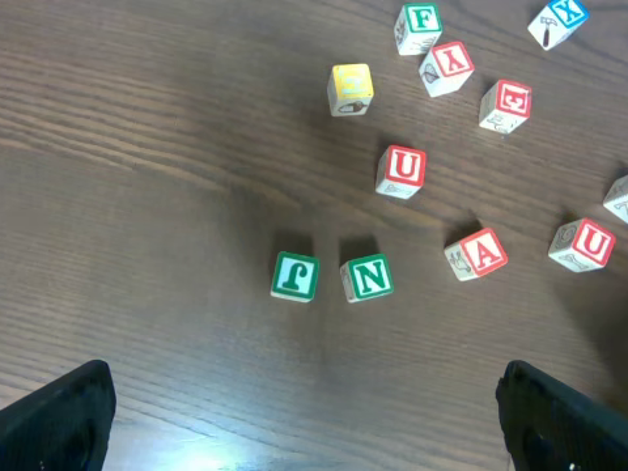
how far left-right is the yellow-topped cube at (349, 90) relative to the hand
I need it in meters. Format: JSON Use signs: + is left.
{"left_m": -0.038}
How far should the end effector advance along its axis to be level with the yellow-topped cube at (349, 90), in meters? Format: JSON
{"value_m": 0.288}
